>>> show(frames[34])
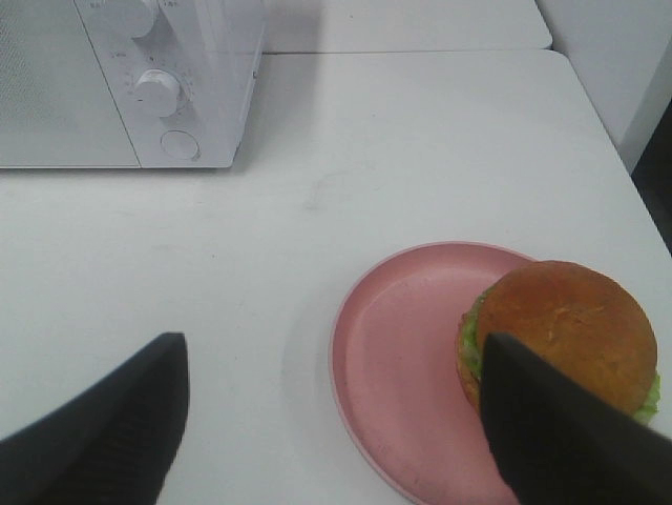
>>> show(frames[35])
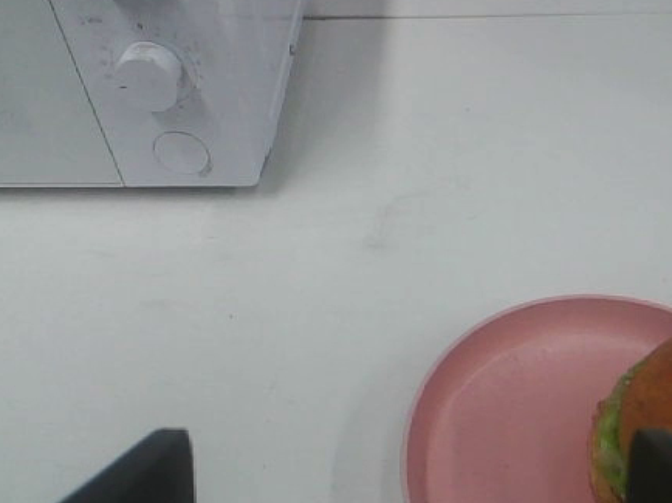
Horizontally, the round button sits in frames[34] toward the left.
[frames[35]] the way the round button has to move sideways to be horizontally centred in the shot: right.
